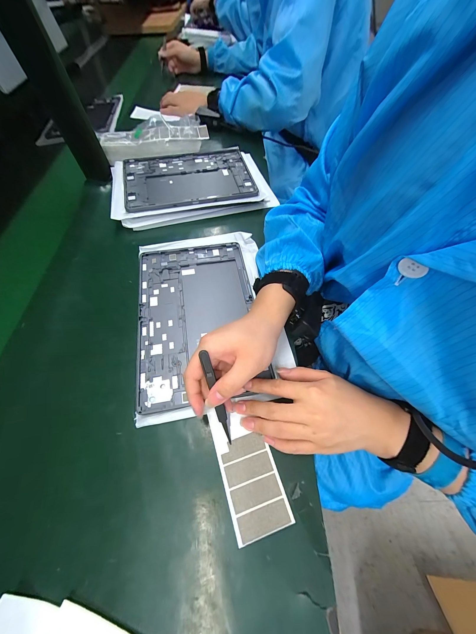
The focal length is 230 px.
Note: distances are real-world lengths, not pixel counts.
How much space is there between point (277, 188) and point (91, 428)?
78.3 cm

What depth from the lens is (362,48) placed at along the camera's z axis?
54.2cm

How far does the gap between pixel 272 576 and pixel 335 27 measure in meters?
0.915

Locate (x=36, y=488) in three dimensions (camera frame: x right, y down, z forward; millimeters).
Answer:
(-204, 174, 236)

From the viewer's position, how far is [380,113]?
0.179m

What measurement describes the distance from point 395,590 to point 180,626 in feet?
3.064

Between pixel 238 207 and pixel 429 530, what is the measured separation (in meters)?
1.119

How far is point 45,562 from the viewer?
0.210 metres

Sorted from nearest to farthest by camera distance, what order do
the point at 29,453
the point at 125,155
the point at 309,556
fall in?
1. the point at 309,556
2. the point at 29,453
3. the point at 125,155

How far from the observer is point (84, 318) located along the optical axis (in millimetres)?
336

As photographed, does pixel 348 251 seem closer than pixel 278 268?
Yes

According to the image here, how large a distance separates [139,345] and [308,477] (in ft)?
0.833

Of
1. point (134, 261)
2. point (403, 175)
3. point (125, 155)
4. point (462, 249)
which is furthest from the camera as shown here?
point (125, 155)

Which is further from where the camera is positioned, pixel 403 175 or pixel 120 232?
pixel 120 232

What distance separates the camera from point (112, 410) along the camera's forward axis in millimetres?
276

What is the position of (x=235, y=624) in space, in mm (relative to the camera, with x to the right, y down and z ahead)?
(-2, 255, 193)

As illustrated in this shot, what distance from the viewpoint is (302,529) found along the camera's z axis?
0.732 feet

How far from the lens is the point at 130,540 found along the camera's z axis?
0.723ft

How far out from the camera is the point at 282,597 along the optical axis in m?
0.202

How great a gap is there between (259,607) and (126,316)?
1.104 ft

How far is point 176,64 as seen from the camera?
82.4cm

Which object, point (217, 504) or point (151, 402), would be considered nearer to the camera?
point (217, 504)

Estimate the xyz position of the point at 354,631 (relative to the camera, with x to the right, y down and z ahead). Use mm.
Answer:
(330, 891, 658)
